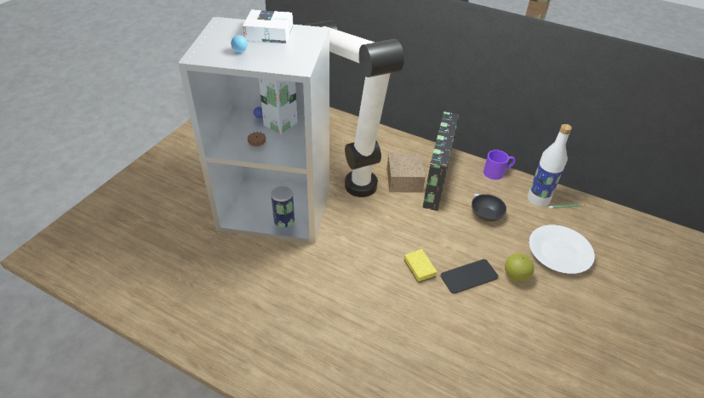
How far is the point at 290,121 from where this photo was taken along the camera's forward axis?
1.51 m

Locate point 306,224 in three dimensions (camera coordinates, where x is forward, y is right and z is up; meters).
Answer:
(1.633, -0.144, -0.081)

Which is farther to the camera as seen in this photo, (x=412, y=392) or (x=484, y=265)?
(x=484, y=265)

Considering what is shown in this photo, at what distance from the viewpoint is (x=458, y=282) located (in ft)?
4.93

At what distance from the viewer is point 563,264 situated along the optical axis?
1566 mm

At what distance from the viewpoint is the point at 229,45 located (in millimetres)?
1288

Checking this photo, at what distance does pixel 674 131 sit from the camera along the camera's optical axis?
68.56 inches

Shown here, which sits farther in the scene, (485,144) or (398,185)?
(485,144)

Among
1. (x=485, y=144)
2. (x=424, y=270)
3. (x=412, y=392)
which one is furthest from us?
(x=485, y=144)

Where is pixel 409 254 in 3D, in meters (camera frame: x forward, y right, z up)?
(1.547, 0.172, -0.165)

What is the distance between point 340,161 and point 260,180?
0.30 m

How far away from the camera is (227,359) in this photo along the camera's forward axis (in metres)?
1.32

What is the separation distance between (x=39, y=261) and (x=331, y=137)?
104.0 centimetres

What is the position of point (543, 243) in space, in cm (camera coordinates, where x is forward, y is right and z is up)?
(162.4, 59.7, -13.9)

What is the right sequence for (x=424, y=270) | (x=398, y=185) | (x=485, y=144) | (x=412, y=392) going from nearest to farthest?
(x=412, y=392) → (x=424, y=270) → (x=398, y=185) → (x=485, y=144)

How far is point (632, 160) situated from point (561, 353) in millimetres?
881

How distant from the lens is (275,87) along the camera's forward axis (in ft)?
4.57

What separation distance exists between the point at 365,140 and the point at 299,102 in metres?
0.23

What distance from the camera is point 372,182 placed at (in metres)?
1.76

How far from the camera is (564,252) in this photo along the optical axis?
1.60 m

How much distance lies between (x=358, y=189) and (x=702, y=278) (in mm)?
1071

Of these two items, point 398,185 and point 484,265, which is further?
point 398,185

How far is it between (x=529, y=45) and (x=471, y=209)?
61.0 cm
